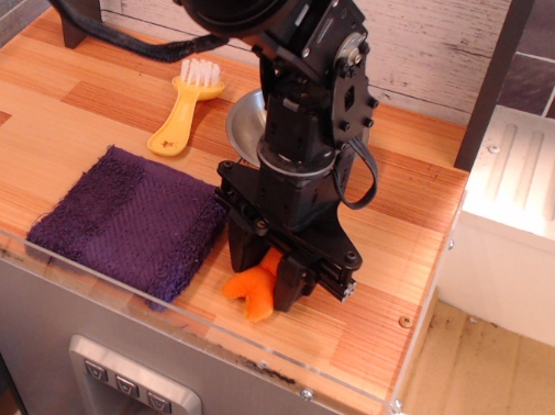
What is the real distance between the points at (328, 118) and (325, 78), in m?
0.036
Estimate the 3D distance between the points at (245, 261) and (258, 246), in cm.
1.2
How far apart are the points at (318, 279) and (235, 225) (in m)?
0.057
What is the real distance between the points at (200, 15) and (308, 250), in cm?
17.1
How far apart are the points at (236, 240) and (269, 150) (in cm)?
7.9
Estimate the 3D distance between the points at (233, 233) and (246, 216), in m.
0.015
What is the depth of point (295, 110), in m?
0.314
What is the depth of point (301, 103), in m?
0.312
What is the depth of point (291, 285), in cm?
37.0
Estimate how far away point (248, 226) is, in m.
0.387
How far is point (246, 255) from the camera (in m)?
0.404
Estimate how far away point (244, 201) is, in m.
0.390
